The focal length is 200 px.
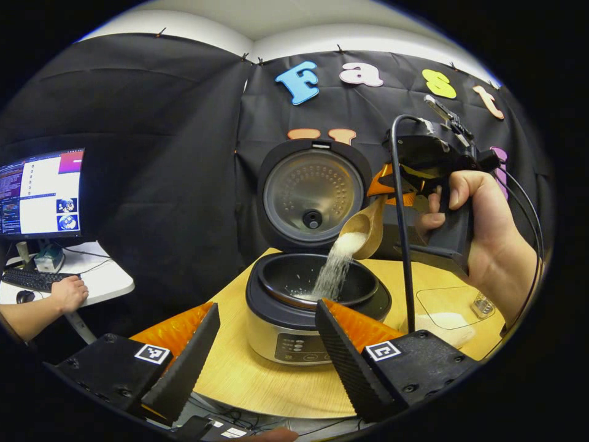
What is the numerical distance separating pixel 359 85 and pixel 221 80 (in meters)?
0.711

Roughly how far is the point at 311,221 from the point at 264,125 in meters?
0.738

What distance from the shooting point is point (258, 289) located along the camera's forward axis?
0.785ft

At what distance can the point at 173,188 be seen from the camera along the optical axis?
709 mm

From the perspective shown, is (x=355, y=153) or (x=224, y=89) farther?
(x=224, y=89)

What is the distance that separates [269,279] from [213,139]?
820 mm

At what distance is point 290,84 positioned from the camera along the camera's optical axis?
79.2 cm

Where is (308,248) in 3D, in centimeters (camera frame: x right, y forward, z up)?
(2.8, 38.1, -6.2)

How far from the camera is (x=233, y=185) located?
90.1cm

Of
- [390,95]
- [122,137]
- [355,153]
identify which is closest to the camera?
[355,153]

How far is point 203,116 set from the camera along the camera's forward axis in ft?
2.396

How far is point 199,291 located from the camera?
33.56 inches

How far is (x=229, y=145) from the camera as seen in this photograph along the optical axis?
86.6 cm

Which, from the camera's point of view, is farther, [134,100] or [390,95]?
[390,95]

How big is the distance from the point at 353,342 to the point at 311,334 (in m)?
0.119

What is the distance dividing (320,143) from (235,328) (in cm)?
41.3

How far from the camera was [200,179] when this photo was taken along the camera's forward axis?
31.04 inches

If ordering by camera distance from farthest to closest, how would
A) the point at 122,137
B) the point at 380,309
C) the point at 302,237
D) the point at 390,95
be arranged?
1. the point at 390,95
2. the point at 122,137
3. the point at 302,237
4. the point at 380,309

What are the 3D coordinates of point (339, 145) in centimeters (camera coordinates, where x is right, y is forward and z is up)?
(8.0, 30.2, 14.4)

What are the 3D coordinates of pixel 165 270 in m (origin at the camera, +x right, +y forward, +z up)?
(-0.585, 0.723, -0.261)

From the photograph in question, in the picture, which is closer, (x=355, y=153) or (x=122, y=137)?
(x=355, y=153)

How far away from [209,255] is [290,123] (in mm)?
826

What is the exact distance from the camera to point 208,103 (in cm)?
72.6
